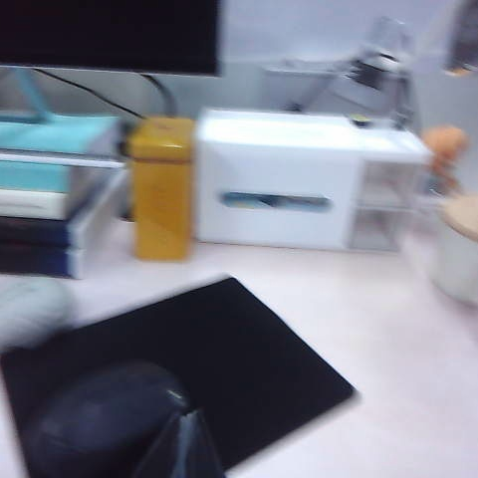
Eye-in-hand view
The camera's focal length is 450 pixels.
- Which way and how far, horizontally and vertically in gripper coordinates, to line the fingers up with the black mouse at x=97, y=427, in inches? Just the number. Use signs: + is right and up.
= -2.8, -6.1
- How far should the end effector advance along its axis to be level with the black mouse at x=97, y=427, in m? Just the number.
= 0.107
